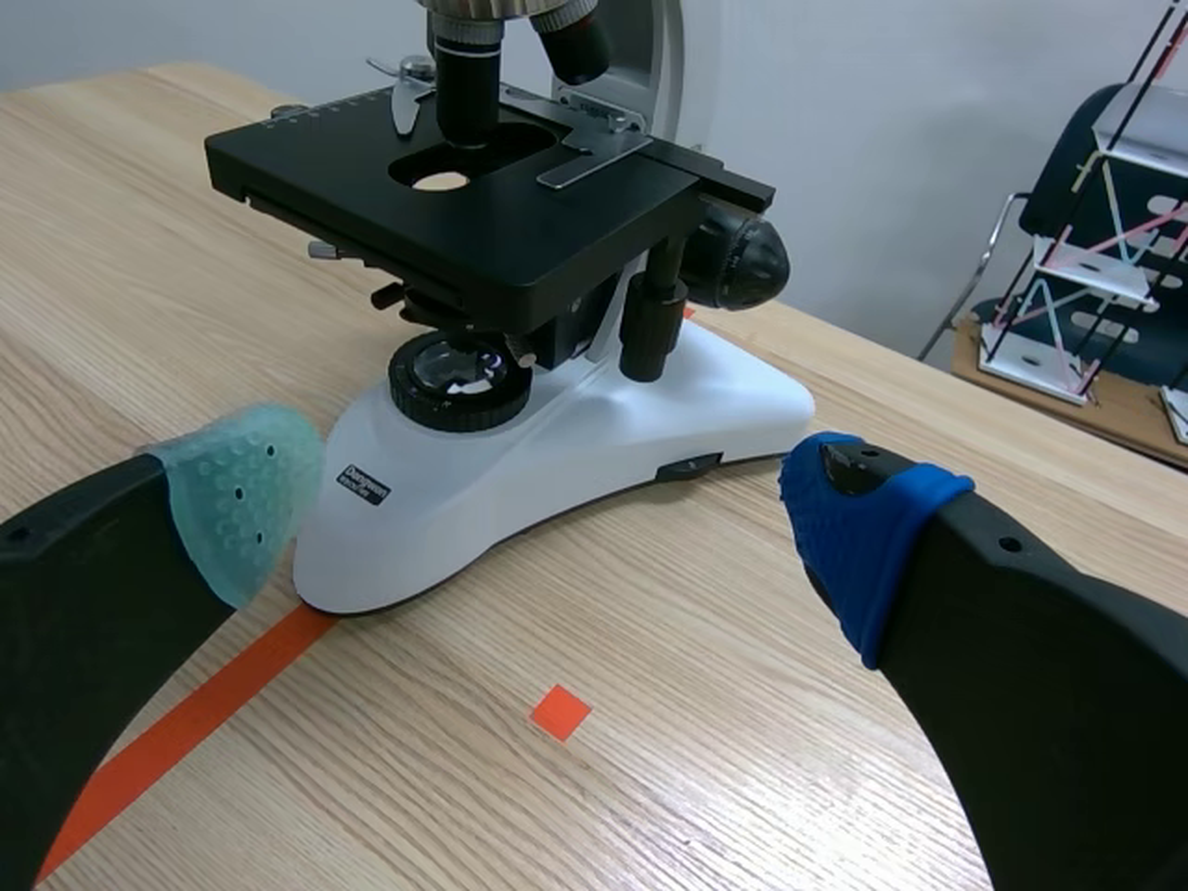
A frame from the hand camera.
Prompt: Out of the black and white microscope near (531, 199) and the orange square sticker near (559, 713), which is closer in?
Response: black and white microscope

